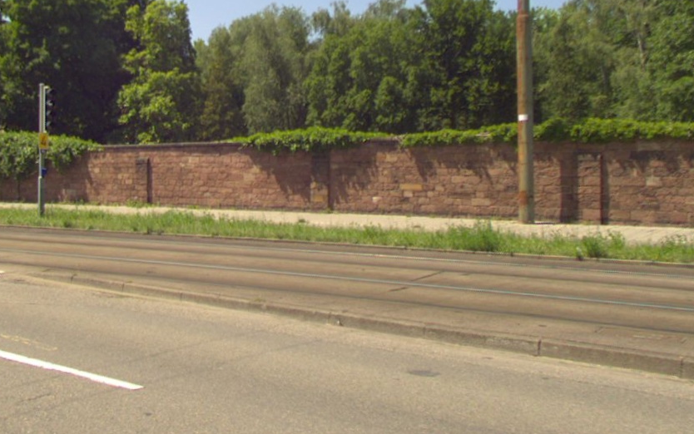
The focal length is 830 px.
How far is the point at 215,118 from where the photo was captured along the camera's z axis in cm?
7794

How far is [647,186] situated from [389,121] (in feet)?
166

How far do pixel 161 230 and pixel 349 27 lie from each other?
64273 millimetres

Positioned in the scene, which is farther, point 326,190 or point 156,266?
point 326,190

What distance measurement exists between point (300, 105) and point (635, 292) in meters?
70.4

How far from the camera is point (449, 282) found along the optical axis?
11.1 m

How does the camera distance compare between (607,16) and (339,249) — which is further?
(607,16)

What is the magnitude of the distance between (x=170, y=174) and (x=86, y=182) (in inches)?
157

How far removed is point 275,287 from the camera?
10440 millimetres

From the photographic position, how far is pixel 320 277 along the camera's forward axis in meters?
11.6

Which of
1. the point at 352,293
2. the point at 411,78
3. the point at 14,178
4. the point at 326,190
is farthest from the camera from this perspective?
the point at 411,78

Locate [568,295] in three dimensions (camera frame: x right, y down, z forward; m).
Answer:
(2.42, 0.85, 10.20)

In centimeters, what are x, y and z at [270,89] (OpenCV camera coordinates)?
(-728, -1184, 7922)

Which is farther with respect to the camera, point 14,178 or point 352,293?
point 14,178

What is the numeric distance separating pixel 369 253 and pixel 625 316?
21.8 ft

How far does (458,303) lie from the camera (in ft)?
31.4

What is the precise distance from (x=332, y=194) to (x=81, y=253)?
32.3 feet

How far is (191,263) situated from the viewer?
12.8m

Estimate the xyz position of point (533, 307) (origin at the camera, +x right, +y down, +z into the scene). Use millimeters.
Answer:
(1885, 903, 9387)

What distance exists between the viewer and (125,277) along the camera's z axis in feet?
36.7

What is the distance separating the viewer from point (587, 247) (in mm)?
14661

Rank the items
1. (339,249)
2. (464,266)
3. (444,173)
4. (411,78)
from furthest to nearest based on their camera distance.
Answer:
1. (411,78)
2. (444,173)
3. (339,249)
4. (464,266)

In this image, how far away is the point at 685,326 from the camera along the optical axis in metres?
8.57
